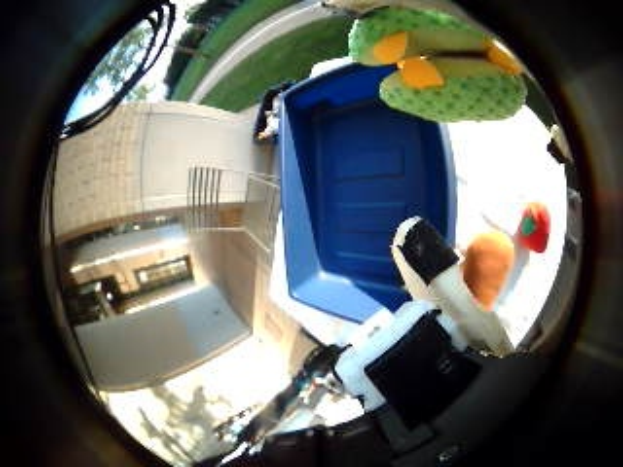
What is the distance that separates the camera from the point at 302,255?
286 millimetres

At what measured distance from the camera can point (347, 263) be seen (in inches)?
11.51

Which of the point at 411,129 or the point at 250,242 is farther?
the point at 250,242

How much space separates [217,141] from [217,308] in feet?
12.07

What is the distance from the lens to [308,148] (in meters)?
0.28

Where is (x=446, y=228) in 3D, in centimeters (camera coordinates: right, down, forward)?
(14.4, -0.1, 12.1)

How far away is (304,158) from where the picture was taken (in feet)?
0.88

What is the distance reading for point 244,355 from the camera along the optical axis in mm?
2300

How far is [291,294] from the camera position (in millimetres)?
264

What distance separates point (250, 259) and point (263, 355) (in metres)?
2.22

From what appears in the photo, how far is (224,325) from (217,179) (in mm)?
3346

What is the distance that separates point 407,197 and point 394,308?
17.6 cm

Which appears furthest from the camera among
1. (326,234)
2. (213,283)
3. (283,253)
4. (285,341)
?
(213,283)

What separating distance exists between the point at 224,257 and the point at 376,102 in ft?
10.72

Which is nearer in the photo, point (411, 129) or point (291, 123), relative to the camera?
point (411, 129)

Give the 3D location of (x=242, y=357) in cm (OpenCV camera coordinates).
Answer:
(-140.2, 261.5, 224.9)

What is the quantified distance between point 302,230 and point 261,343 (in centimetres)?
348.8

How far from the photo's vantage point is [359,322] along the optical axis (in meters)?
0.19

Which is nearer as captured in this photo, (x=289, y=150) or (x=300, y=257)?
(x=289, y=150)

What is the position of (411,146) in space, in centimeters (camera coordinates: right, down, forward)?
(16.4, -13.5, 19.0)

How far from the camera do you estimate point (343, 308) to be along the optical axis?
21.8cm

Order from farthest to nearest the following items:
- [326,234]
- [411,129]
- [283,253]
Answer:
[283,253]
[326,234]
[411,129]

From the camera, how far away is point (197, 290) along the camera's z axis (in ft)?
10.30
